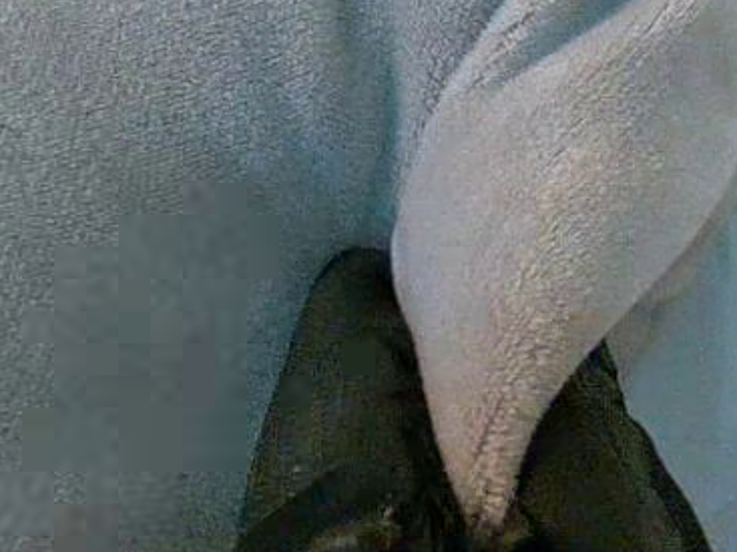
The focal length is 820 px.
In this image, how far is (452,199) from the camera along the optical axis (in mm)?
71

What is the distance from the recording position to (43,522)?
0.070 metres

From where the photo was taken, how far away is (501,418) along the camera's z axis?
62mm

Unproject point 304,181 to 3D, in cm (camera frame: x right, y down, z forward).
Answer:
(-0.7, -1.0, 9.0)

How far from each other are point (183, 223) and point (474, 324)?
0.034m

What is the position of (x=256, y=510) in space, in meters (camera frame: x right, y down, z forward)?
(-0.009, 0.018, 0.063)

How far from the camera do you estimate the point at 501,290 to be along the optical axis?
64 mm

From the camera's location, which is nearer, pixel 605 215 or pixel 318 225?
pixel 605 215

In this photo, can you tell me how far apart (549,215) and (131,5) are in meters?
0.050

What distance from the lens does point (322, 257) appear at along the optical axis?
0.091 m

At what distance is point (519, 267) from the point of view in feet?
0.208

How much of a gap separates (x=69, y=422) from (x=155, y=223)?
0.020 meters

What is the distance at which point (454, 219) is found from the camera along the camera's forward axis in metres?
0.070

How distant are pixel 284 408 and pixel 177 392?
16 millimetres

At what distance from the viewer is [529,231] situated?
64 mm

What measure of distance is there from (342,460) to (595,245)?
26mm

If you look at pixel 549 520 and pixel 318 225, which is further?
pixel 318 225

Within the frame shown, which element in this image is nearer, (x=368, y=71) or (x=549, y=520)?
(x=549, y=520)

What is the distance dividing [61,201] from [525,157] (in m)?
0.042

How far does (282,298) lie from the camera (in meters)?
0.089

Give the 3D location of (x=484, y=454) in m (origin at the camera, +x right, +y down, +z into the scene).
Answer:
(0.009, 0.013, 0.061)
